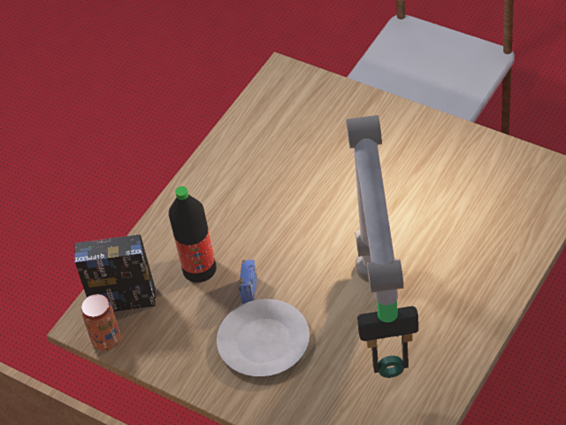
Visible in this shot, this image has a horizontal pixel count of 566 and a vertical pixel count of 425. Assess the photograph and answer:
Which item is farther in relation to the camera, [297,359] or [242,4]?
[242,4]

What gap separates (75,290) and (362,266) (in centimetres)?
143.2

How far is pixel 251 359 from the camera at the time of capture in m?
3.59

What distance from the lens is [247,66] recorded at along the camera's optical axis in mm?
5402

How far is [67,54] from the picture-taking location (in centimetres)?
553.6

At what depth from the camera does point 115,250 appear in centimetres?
357.1

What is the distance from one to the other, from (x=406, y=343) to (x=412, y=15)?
7.863ft

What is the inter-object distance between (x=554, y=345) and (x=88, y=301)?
1.61m

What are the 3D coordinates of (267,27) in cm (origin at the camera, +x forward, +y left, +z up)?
(552.2, 5.8, 69.0)

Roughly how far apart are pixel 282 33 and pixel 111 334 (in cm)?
215.9

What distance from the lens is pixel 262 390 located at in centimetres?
353.4

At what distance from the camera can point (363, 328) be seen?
326.1cm

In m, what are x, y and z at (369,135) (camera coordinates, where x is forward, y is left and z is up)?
(3.194, -0.187, 0.166)

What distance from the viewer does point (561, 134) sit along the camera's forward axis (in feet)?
16.57

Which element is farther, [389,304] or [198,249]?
[198,249]

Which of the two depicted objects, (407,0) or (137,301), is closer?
(137,301)

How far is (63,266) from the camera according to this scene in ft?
16.05
